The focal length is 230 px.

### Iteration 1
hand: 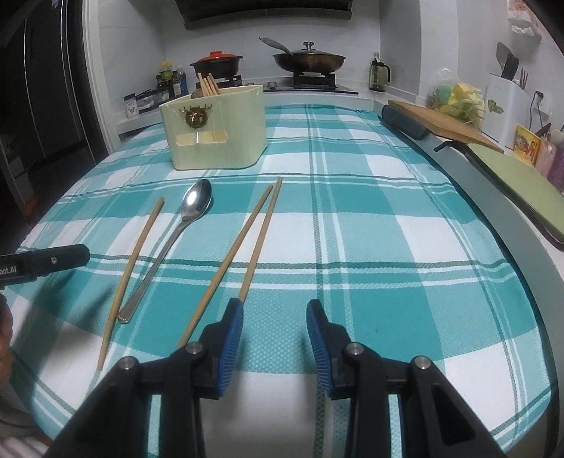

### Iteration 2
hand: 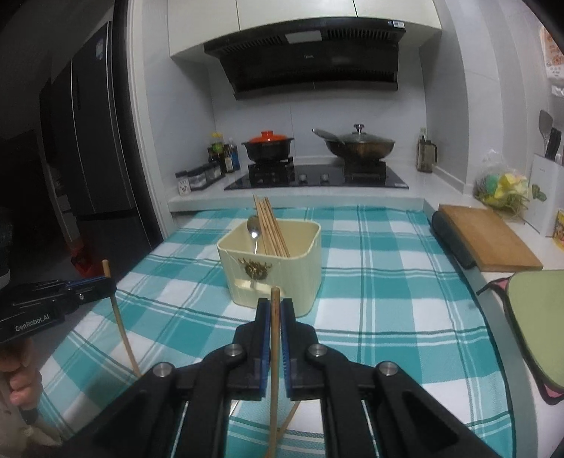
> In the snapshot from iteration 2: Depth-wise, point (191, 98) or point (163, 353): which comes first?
Point (163, 353).
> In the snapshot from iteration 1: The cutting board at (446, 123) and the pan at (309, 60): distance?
62 centimeters.
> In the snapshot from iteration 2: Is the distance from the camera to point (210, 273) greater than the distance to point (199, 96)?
No.
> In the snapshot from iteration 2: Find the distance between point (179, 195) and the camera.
99 centimeters.
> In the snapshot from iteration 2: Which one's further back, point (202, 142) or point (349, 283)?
Point (202, 142).
